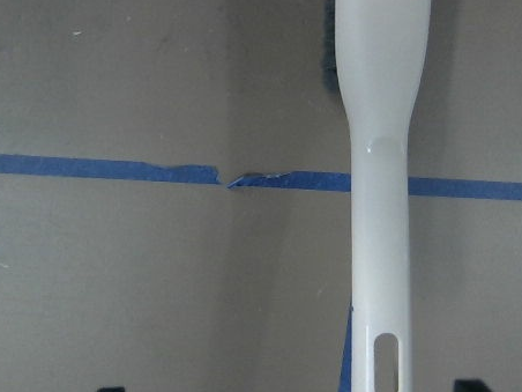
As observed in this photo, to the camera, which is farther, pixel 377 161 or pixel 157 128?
pixel 157 128

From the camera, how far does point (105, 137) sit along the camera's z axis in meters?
0.271

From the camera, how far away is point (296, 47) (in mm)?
266

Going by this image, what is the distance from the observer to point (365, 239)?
22.3cm

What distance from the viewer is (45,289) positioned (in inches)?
11.44

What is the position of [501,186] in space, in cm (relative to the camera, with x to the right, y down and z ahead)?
(12.9, -0.5, 29.1)

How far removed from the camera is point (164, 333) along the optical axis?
30.2 centimetres

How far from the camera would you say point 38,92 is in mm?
263

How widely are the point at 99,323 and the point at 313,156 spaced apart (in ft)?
0.494

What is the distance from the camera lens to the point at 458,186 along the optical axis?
290 millimetres

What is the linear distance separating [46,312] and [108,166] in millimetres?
91

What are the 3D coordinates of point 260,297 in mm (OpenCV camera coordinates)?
(0, 56, 300)

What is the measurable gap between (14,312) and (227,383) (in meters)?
0.128

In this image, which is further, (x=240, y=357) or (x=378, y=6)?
(x=240, y=357)

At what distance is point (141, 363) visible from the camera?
30.6 cm

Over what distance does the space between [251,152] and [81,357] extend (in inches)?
6.03

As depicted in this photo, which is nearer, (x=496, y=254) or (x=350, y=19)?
(x=350, y=19)

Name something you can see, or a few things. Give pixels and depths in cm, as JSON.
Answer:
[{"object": "table", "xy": [290, 258], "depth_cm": 29.5}]
